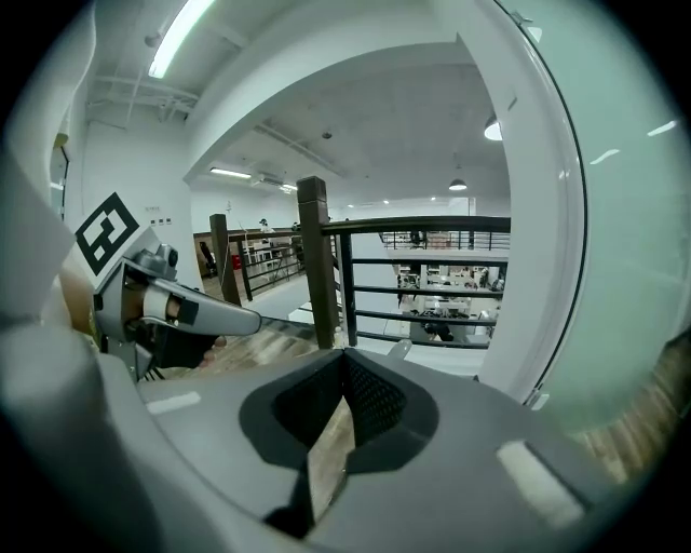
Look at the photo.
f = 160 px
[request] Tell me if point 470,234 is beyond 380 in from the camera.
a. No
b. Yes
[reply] a
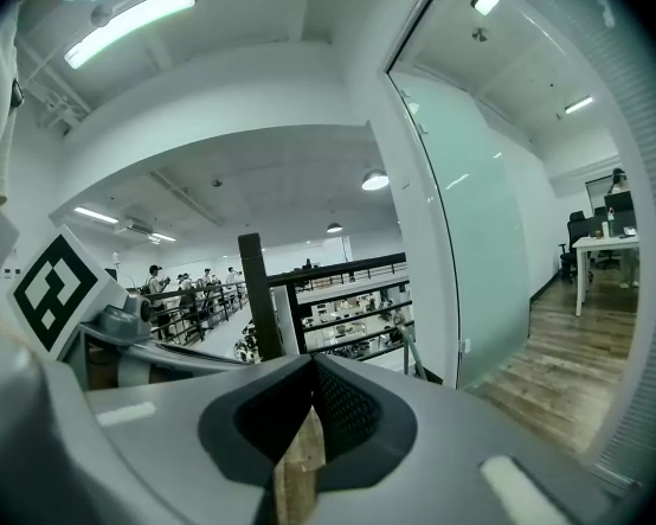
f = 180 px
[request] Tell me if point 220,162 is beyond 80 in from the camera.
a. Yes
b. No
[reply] a
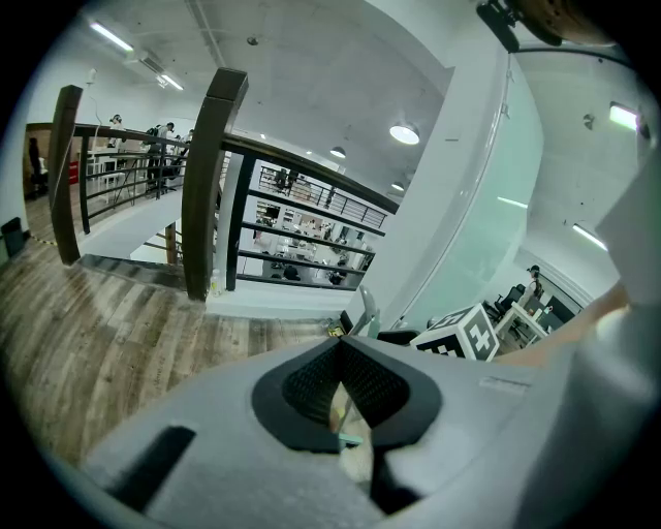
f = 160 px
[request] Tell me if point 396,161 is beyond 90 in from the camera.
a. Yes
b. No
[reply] a
